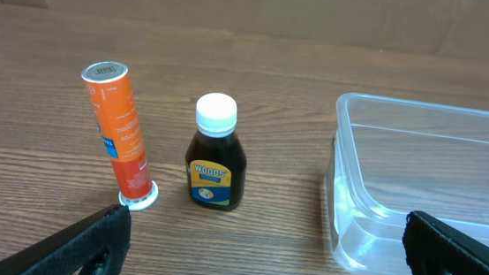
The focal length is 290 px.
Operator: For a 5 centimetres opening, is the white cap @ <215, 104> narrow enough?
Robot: yes
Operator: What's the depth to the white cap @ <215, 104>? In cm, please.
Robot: 20.8 centimetres
